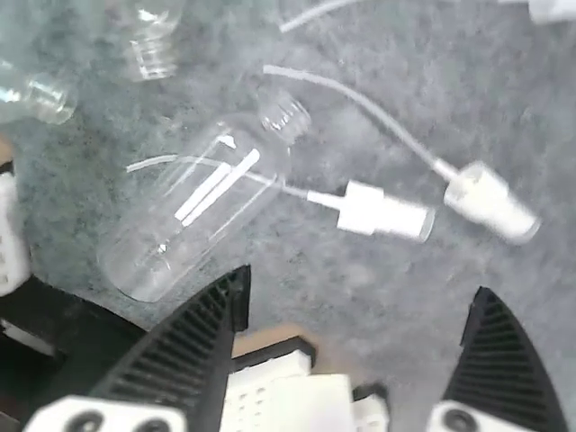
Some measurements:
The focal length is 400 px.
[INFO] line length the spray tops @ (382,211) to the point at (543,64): 103 millimeters
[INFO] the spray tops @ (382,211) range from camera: 208 millimeters
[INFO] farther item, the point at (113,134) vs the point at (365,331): The point at (365,331)
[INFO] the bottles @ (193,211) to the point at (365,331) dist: 116 millimeters
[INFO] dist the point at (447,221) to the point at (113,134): 174 millimeters
